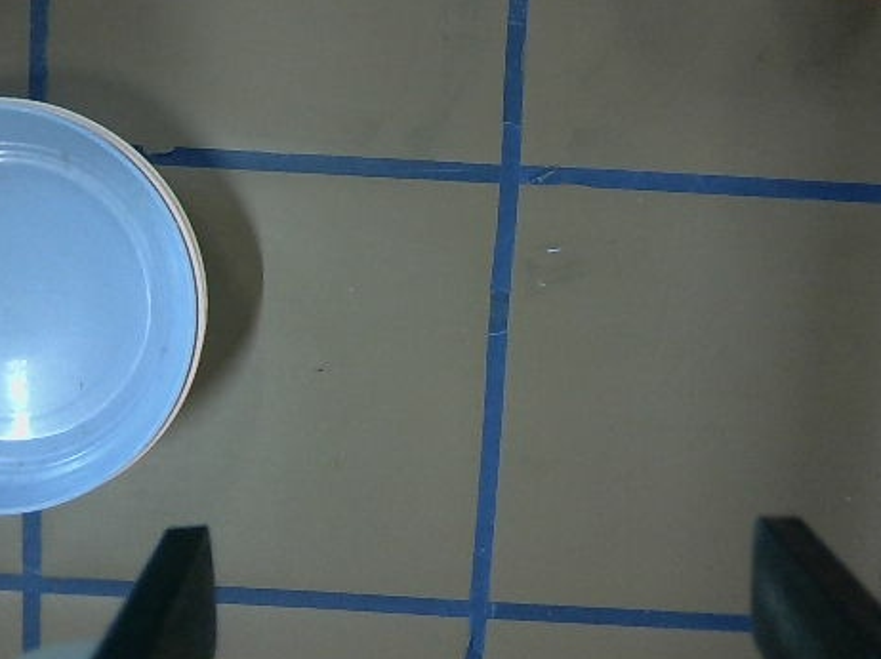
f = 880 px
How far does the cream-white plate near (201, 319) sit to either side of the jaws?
Left 4.7 inches

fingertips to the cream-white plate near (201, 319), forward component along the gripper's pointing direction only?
11.0 inches

